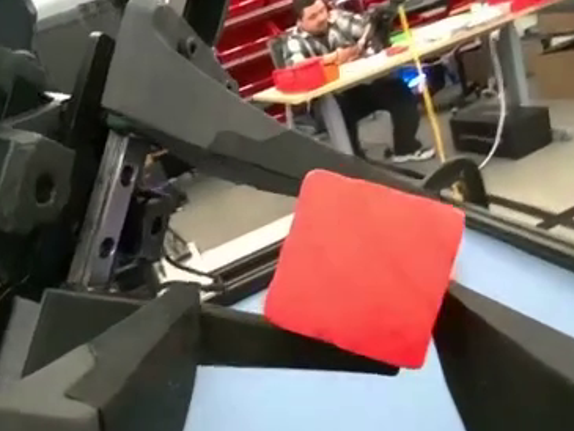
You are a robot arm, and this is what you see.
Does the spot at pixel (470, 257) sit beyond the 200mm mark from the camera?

yes

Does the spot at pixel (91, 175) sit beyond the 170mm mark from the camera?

no

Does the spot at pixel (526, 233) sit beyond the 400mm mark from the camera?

yes

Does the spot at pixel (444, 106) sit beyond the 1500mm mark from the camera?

yes

